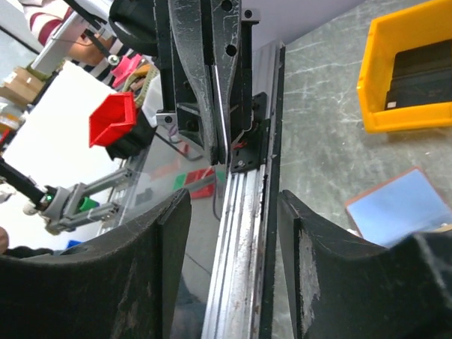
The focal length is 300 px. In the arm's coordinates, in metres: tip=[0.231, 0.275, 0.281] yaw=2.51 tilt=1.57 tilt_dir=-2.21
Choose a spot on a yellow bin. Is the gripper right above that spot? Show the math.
Yellow bin: pixel (443, 19)
Where the gripper would land: (389, 301)
Gap right in the image ~ 0.191 m
Gap up in the image ~ 0.329 m
Image right, in the arm's axes = (cos(yaw), sin(yaw)) = (cos(2.51), sin(2.51)) = (-0.807, 0.590)
Image up, in the arm's axes = (-sin(yaw), cos(yaw)) = (-0.590, -0.807)
Move = gap right * image right + gap up * image up = 0.191 * (-0.807, 0.590) + 0.329 * (-0.590, -0.807) = (-0.348, -0.153) m
Goal = tip + move = (0.231, 0.275) + (-0.348, -0.153) = (-0.117, 0.122) m
Length of the move = sqrt((-0.348)**2 + (-0.153)**2) = 0.380 m
Lined up (within 0.02 m)? 0.380 >= 0.02, so no
